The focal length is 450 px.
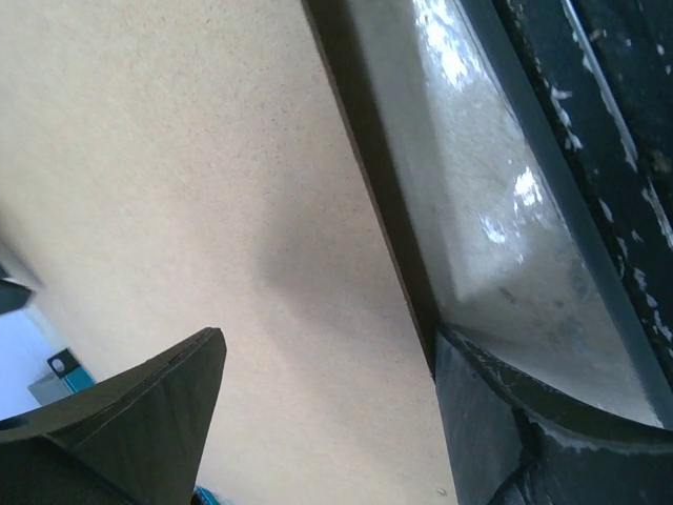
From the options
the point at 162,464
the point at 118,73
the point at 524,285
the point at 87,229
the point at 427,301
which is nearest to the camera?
the point at 162,464

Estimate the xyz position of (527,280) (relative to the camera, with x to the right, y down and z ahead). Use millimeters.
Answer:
(51, 7, 119)

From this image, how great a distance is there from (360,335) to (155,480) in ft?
0.273

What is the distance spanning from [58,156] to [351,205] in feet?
0.566

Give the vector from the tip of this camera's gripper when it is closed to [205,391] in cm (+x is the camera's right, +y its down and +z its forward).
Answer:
(-3.4, 1.3, -2.0)

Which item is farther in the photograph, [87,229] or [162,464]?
[87,229]

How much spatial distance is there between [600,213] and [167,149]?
5.68 inches

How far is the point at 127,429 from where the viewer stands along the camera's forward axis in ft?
0.271

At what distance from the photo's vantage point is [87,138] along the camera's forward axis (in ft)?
0.657

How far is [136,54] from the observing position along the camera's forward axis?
15.3cm

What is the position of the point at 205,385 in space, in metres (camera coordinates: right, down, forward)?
(-0.037, 0.037, 0.128)

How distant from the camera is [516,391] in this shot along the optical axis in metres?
0.086

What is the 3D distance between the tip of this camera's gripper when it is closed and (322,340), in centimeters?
3.1

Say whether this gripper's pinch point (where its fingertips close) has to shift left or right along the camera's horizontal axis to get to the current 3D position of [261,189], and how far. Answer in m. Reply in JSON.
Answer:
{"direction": "left", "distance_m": 0.022}

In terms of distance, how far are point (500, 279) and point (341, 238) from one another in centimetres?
4.8

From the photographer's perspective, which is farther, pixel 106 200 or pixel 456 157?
pixel 106 200

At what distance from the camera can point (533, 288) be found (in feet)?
0.390

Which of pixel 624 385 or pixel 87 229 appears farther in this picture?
pixel 87 229

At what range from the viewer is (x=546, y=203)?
106mm

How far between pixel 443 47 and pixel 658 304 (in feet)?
0.245

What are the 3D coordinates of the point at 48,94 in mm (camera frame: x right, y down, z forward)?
(-126, -69, 201)

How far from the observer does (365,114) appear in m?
0.122

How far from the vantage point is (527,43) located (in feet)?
0.290

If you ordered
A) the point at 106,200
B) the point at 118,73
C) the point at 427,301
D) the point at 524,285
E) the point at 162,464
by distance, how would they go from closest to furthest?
1. the point at 162,464
2. the point at 524,285
3. the point at 427,301
4. the point at 118,73
5. the point at 106,200

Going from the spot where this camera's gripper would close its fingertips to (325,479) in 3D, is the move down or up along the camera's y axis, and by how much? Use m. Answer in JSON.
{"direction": "down", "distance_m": 0.100}

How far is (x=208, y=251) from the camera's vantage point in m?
0.190

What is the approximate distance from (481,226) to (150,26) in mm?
117
